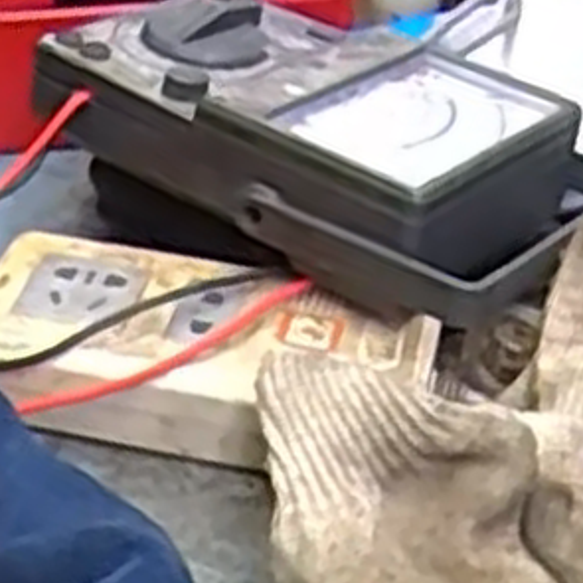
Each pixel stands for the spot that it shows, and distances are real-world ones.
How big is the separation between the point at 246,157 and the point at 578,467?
14.2 cm

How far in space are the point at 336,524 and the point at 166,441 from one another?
88 mm

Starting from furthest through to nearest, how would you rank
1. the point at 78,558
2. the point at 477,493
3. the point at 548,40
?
the point at 548,40 → the point at 477,493 → the point at 78,558

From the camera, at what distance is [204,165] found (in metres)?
0.49

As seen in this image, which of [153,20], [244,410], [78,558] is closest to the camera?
[78,558]

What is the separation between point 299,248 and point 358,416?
0.09 meters

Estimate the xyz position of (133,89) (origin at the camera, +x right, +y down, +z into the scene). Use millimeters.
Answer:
(-54, -69, 505)

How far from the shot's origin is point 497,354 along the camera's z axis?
0.47 metres

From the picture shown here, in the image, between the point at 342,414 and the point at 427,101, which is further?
the point at 427,101

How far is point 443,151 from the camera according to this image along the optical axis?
1.667ft

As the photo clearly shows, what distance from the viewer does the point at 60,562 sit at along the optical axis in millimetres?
296

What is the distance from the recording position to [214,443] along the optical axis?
45.5 cm

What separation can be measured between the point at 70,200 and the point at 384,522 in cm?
24.9

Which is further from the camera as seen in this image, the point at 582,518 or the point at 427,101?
the point at 427,101

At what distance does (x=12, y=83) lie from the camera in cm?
60.0

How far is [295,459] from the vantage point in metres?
0.40

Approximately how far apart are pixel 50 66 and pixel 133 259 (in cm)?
8.3

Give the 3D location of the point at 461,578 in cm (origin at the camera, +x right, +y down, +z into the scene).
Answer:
(4.3, 7.3, 38.8)

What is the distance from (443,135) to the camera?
508 mm

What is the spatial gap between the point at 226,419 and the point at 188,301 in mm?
45

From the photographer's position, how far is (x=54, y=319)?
466 mm

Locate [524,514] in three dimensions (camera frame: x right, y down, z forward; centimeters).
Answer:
(6.3, 6.0, 41.0)
